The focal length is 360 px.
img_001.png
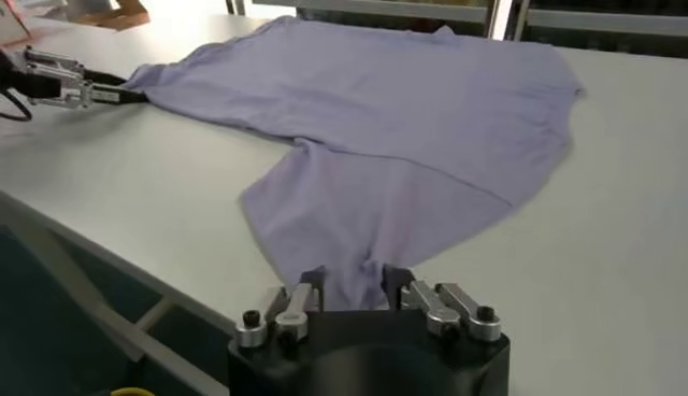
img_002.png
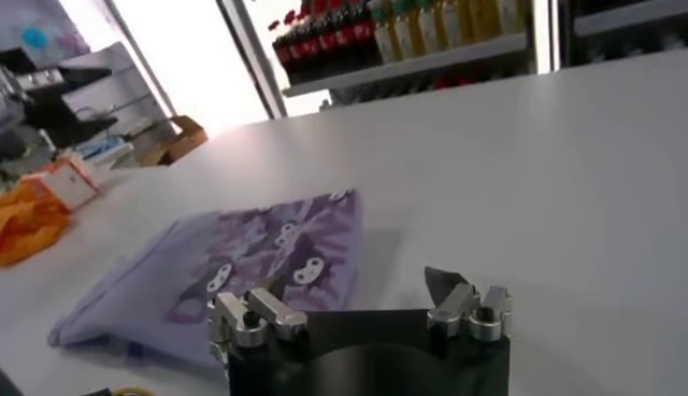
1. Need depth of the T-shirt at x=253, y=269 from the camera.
33.9 cm
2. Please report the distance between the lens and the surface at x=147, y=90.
305.2 cm
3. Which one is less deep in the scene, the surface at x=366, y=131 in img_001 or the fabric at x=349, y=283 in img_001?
the fabric at x=349, y=283 in img_001
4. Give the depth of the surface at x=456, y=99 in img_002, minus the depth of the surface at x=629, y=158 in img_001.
20.9 cm
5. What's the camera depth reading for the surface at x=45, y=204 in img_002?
69.7 cm
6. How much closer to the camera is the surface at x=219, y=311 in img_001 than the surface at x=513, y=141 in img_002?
14.9 cm
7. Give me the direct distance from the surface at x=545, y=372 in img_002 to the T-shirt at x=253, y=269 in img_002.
25.0 cm
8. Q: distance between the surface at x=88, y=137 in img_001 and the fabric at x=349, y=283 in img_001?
33.8 cm
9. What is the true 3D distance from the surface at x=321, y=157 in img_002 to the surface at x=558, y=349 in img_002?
38.6 cm
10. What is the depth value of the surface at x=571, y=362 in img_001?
18.4 cm
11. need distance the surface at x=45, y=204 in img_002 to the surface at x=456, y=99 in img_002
79.0 cm
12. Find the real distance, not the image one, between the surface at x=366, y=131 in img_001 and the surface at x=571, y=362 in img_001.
25.0 cm
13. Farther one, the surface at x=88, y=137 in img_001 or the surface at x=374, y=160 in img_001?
the surface at x=88, y=137 in img_001
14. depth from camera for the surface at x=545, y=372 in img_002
18.1 cm
